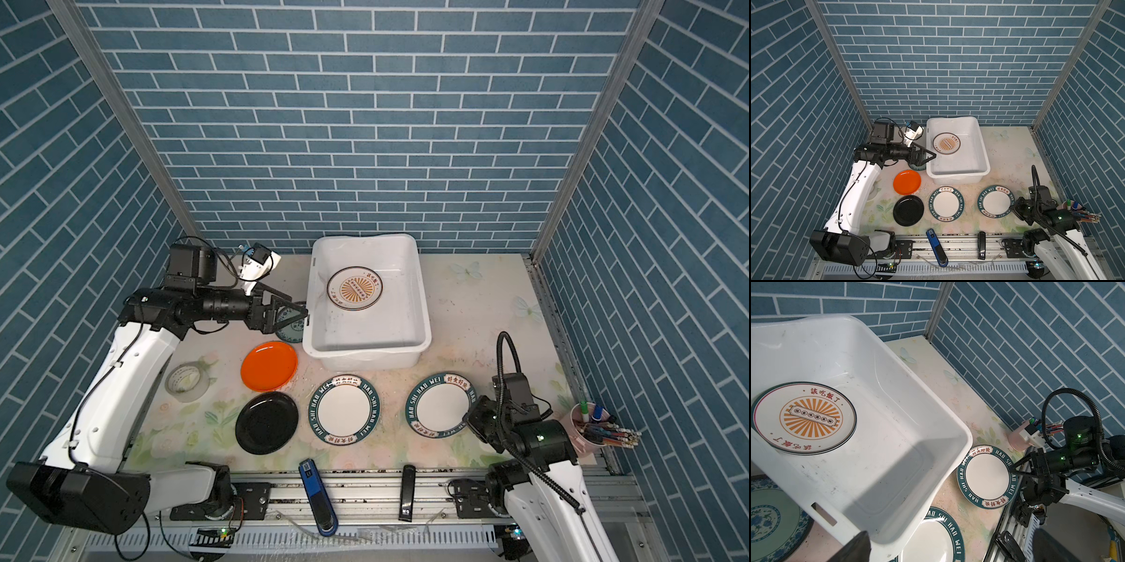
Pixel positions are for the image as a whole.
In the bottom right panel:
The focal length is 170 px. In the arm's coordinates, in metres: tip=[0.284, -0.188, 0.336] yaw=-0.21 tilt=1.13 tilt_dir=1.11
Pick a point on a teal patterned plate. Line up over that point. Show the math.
Teal patterned plate: pixel (756, 523)
Spot straight below the gripper: (887, 553)
Offset right in the picture ≈ -0.195 m
Offset up in the picture ≈ 0.043 m
Picture right, in the arm's axes = (cos(yaw), sin(yaw)) = (cos(-0.21), sin(-0.21)) = (0.978, -0.208)
Picture up, in the arm's axes = (-sin(yaw), cos(yaw)) = (0.208, 0.978)
Move = offset right * picture right + offset up * picture up = -0.195 * (0.978, -0.208) + 0.043 * (0.208, 0.978) = (-0.182, 0.083) m
New position = tip + move = (0.284, -0.188) + (-0.182, 0.083) = (0.102, -0.105) m
Length of the move = sqrt((-0.182)^2 + 0.083^2) = 0.200 m
Lined up already (within 0.02 m)? 0.200 >= 0.02, so no
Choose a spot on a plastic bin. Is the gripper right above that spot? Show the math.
Plastic bin: pixel (899, 433)
Spot straight below the gripper: (887, 553)
Offset right in the picture ≈ 0.002 m
Offset up in the picture ≈ 0.279 m
Picture right, in the arm's axes = (cos(yaw), sin(yaw)) = (cos(-0.21), sin(-0.21)) = (0.978, -0.208)
Picture up, in the arm's axes = (-sin(yaw), cos(yaw)) = (0.208, 0.978)
Move = offset right * picture right + offset up * picture up = 0.002 * (0.978, -0.208) + 0.279 * (0.208, 0.978) = (0.060, 0.272) m
New position = tip + move = (0.284, -0.188) + (0.060, 0.272) = (0.344, 0.084) m
Length of the move = sqrt(0.060^2 + 0.272^2) = 0.279 m
Lined up (within 0.02 m)? 0.279 >= 0.02, so no
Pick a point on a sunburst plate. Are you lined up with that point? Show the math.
Sunburst plate: pixel (804, 418)
Spot straight below the gripper: (887, 553)
Offset right in the picture ≈ -0.201 m
Offset up in the picture ≈ 0.236 m
Picture right, in the arm's axes = (cos(yaw), sin(yaw)) = (cos(-0.21), sin(-0.21)) = (0.978, -0.208)
Picture up, in the arm's axes = (-sin(yaw), cos(yaw)) = (0.208, 0.978)
Move = offset right * picture right + offset up * picture up = -0.201 * (0.978, -0.208) + 0.236 * (0.208, 0.978) = (-0.147, 0.273) m
New position = tip + move = (0.284, -0.188) + (-0.147, 0.273) = (0.137, 0.085) m
Length of the move = sqrt((-0.147)^2 + 0.273^2) = 0.310 m
Lined up (within 0.02 m)? 0.310 >= 0.02, so no
